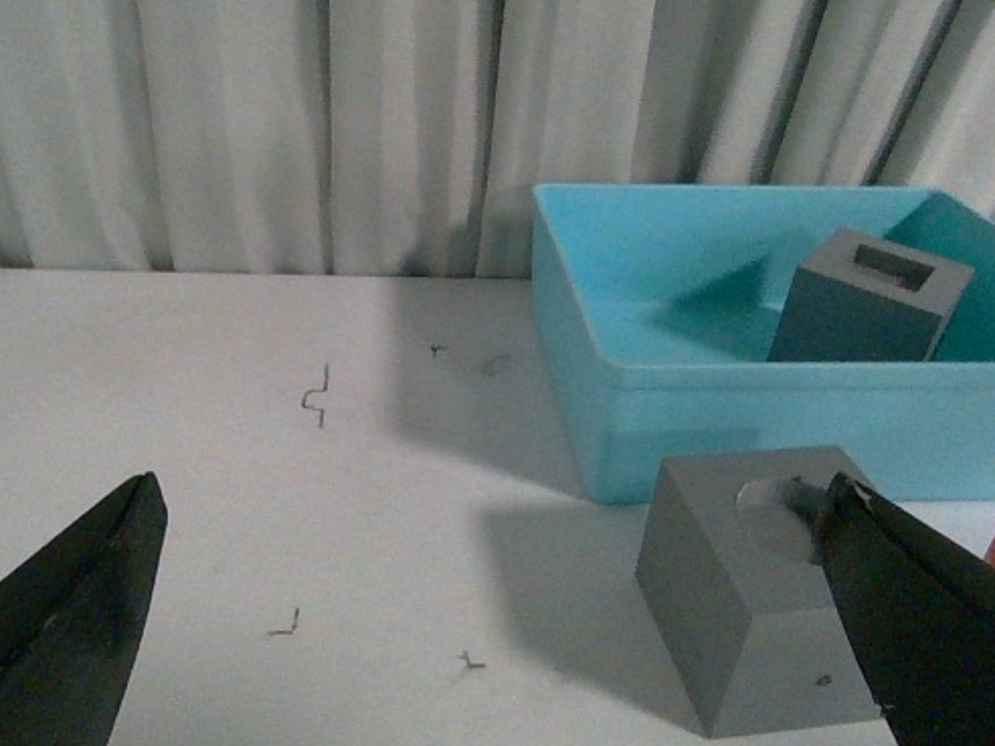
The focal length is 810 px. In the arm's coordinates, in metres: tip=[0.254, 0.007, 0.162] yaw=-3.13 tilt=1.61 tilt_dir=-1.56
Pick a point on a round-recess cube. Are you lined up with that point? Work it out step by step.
Round-recess cube: pixel (761, 611)
Going straight down, the gripper lands: below the picture
Offset right in the picture ~ 0.133 m
Offset up in the picture ~ 0.132 m
Picture right, in the arm's axes = (cos(yaw), sin(yaw)) = (cos(-3.13), sin(-3.13)) = (-1.000, -0.012)
Picture up, in the arm's axes = (-sin(yaw), cos(yaw)) = (0.012, -1.000)
Move = offset right * picture right + offset up * picture up = 0.133 * (-1.000, -0.012) + 0.132 * (0.012, -1.000) = (-0.131, -0.134) m
Goal = tip + move = (0.254, 0.007) + (-0.131, -0.134) = (0.123, -0.127) m
Length of the move = sqrt((-0.131)**2 + (-0.134)**2) = 0.187 m
Lined up (within 0.02 m)? 0.187 >= 0.02, so no
